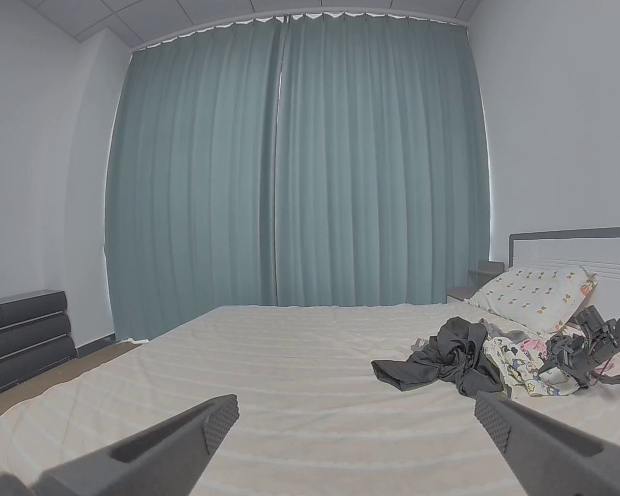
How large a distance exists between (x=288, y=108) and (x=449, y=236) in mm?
1589

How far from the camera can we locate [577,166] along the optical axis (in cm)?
78.7

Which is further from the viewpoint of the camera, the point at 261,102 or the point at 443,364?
the point at 261,102

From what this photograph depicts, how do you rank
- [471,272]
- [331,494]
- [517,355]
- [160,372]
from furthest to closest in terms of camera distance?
1. [471,272]
2. [160,372]
3. [517,355]
4. [331,494]

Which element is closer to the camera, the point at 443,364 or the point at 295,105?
the point at 443,364

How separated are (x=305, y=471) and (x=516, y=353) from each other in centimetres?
60.8

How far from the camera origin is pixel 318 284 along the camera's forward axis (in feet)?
5.99

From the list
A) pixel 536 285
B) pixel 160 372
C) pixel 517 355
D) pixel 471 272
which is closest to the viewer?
pixel 517 355

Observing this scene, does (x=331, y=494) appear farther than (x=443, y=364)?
No

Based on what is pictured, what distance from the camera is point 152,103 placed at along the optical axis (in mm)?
2046

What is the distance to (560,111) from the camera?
0.85 m

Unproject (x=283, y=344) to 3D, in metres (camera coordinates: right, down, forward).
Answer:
(-0.108, 0.365, 0.938)

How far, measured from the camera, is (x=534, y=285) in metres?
0.95

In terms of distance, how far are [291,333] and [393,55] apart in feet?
7.37

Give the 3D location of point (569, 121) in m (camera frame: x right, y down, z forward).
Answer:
(1.264, -0.696, 0.802)

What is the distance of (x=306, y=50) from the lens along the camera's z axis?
1867 millimetres

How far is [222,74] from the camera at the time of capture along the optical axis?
6.409 ft

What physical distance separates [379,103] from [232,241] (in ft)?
5.05

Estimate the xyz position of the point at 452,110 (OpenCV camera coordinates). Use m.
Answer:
(1.096, -1.144, 1.717)

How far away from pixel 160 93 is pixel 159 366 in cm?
238.8

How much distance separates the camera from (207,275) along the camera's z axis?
196.5cm

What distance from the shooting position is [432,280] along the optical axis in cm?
174.1

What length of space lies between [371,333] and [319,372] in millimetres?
401
